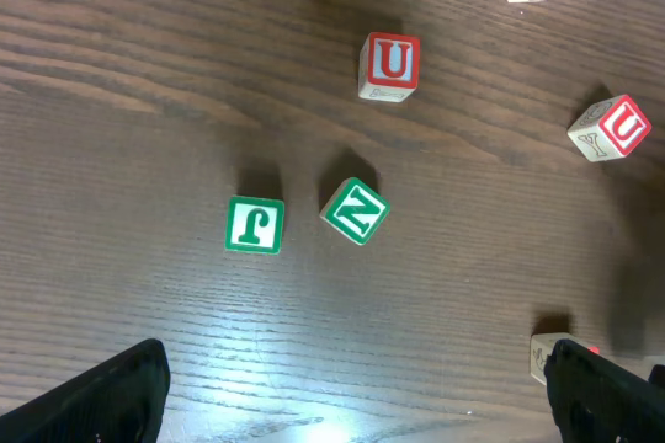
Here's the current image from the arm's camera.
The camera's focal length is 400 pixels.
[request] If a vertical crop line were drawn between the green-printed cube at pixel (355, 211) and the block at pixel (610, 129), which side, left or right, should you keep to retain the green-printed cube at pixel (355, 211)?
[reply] left
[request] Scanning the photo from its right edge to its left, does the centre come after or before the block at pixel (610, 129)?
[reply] after
